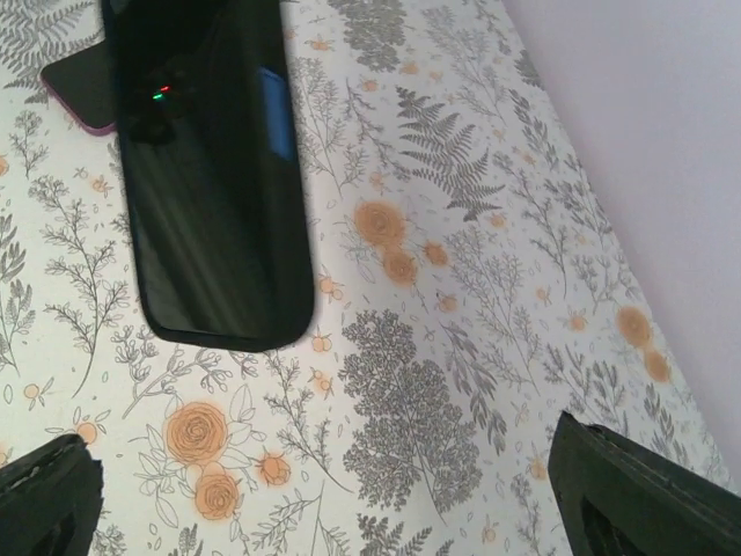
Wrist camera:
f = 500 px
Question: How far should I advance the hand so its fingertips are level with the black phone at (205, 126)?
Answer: 4.4 centimeters.

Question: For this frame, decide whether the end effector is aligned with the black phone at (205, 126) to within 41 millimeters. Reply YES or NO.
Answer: NO.

